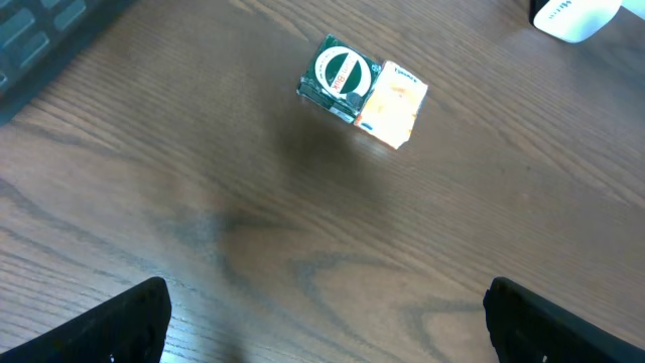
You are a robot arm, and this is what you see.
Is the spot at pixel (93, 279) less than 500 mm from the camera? Yes
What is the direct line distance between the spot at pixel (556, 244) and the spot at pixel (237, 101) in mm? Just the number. 380
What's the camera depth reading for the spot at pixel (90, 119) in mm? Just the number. 258
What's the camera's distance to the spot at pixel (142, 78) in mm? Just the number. 277
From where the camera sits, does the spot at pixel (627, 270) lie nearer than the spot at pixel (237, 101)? No
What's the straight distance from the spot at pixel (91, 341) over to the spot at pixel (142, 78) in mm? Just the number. 265
